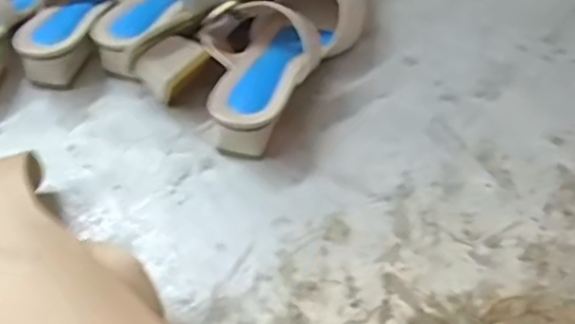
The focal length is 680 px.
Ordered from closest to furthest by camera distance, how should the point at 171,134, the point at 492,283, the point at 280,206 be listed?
the point at 492,283
the point at 280,206
the point at 171,134

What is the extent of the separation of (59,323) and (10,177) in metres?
0.122

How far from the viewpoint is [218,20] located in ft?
1.895

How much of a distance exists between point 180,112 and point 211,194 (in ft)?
0.296

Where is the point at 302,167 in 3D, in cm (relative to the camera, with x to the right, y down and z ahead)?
(1.2, 0.4, 53.0)

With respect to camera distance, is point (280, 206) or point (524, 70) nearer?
point (280, 206)

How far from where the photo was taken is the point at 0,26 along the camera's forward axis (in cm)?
60.2

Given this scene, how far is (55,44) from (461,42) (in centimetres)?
35.6

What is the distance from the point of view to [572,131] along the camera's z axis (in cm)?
53.3

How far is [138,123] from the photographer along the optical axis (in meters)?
0.574

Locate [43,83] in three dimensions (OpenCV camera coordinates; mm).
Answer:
(-217, -70, 601)

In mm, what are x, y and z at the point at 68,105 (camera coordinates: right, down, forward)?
(-192, -50, 594)

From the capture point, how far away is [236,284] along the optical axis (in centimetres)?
47.2

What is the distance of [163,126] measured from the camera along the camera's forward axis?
56.8 cm

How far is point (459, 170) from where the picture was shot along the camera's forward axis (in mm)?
519

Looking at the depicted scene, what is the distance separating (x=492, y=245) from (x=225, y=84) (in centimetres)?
23.5

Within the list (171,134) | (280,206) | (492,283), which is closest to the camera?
(492,283)

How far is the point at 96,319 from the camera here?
40.7 cm

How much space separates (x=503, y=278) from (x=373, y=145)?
141 millimetres

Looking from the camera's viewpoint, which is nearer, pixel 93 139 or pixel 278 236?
pixel 278 236

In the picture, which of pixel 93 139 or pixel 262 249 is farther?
pixel 93 139

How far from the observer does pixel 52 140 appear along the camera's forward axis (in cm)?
56.7

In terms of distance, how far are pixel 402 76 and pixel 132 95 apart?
0.771 ft
